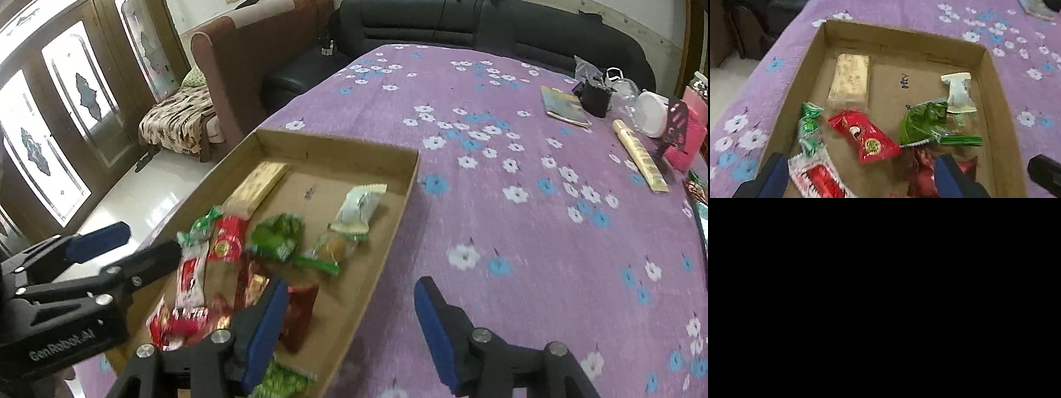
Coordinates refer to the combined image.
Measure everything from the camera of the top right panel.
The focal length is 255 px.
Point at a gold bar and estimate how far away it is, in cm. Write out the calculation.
Pixel: (851, 80)
Edges: (832, 80), (869, 83)
Apparent size = sqrt((869 - 832)^2 + (83 - 80)^2) = 37 px
Real size ≈ 3.7 cm
Depth = focal length * real size / apparent size = 255 * 3.7 / 37 = 25.5 cm
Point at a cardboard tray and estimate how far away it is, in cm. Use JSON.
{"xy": [1002, 103], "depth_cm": 23.1}
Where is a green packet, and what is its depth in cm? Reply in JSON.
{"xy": [925, 121], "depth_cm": 21.3}
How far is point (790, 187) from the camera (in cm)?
19.5
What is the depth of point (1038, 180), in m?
0.123
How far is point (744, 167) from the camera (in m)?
0.197
